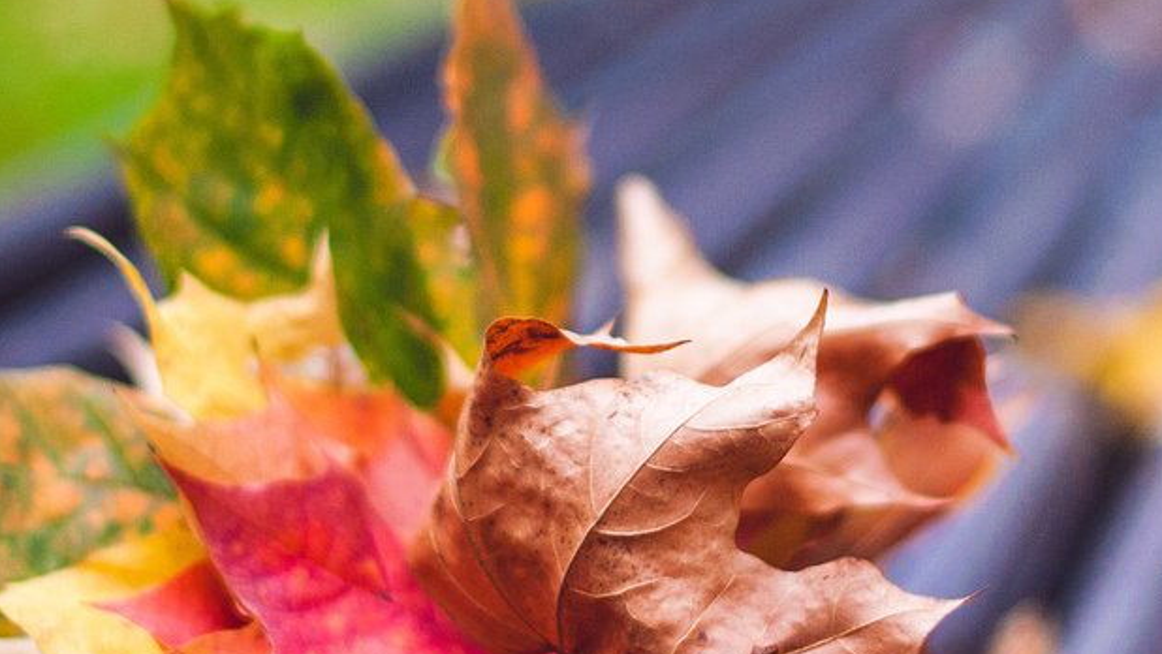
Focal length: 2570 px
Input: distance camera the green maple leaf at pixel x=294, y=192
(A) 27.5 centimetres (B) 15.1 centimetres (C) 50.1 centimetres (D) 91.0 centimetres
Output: C
